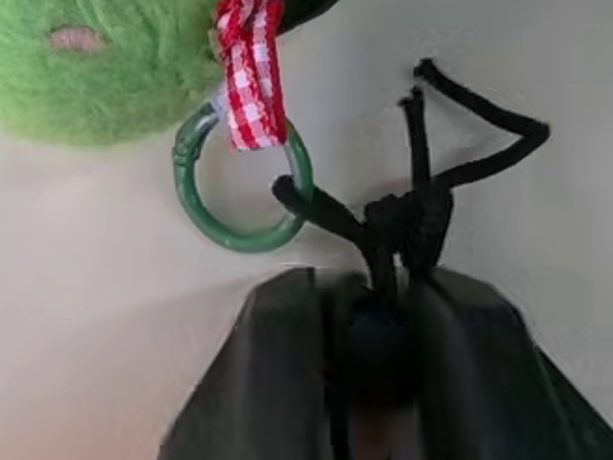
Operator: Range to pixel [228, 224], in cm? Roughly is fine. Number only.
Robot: 10
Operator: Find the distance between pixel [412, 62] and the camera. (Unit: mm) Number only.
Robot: 112
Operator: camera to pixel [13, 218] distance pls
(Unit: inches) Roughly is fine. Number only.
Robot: 4
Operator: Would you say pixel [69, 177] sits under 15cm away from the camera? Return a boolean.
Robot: true
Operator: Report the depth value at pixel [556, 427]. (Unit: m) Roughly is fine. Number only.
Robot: 0.07
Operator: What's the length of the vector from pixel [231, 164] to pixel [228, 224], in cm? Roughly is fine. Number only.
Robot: 1
